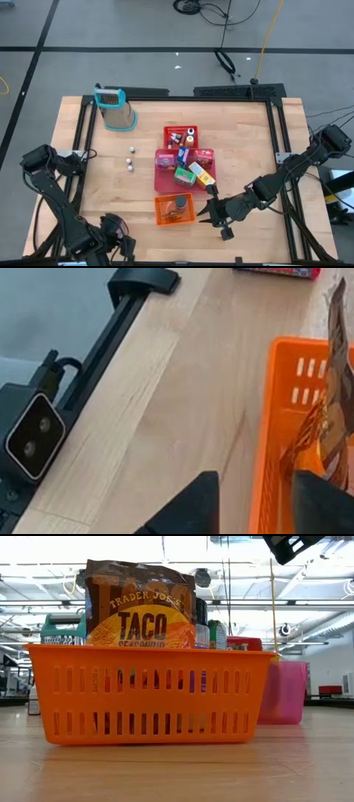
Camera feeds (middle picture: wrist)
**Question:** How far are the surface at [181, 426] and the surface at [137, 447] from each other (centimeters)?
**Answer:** Around 3.4 centimeters

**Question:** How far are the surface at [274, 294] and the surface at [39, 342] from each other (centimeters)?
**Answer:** Around 135.3 centimeters

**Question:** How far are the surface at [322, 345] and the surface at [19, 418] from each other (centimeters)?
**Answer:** Around 18.3 centimeters

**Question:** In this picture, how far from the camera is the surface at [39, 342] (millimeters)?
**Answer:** Around 1603 millimeters

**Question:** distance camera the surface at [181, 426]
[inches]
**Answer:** Around 12.1 inches

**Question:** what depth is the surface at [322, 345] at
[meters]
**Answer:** Around 0.258 meters

